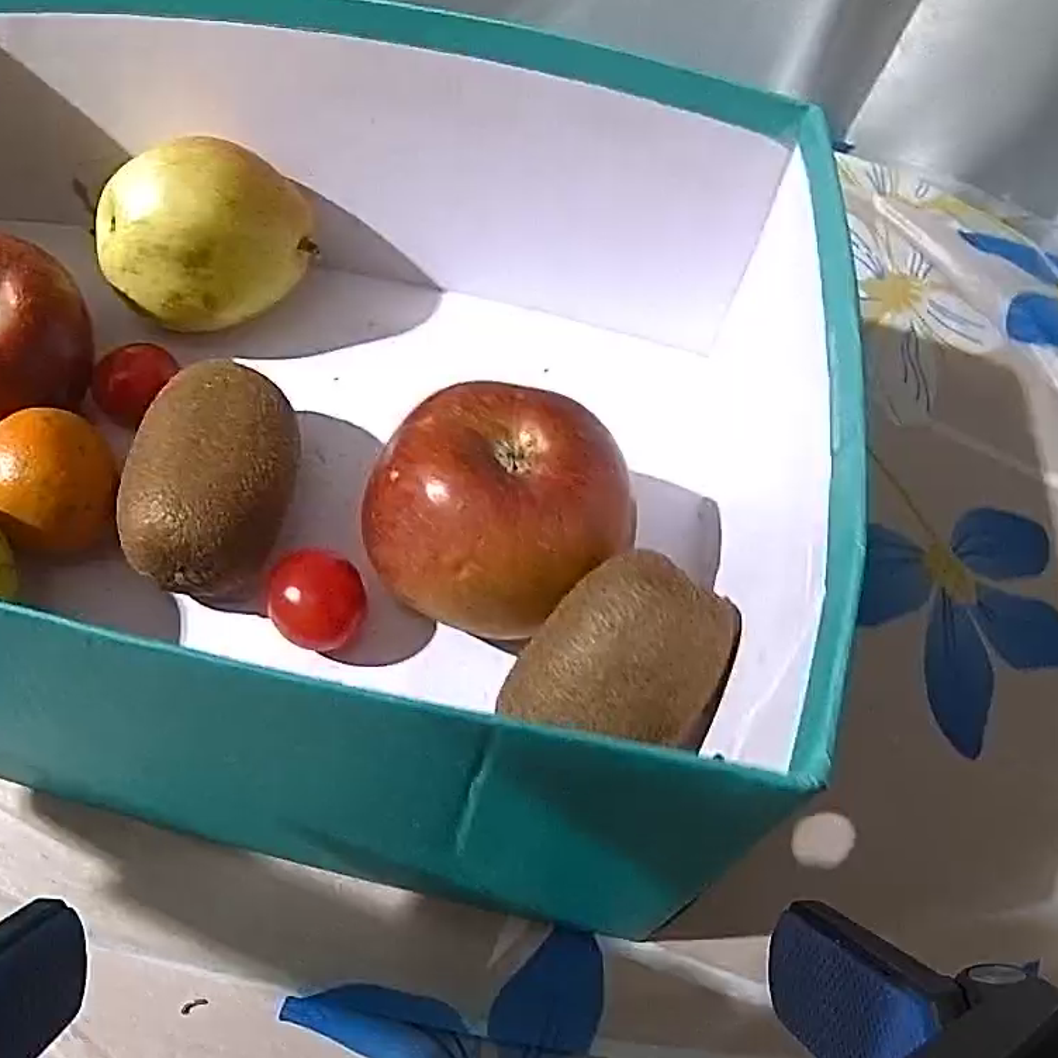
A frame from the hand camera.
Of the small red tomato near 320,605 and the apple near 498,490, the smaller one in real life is the small red tomato.
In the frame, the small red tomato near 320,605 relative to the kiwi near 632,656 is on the left.
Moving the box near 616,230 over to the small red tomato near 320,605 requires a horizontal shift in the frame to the left.
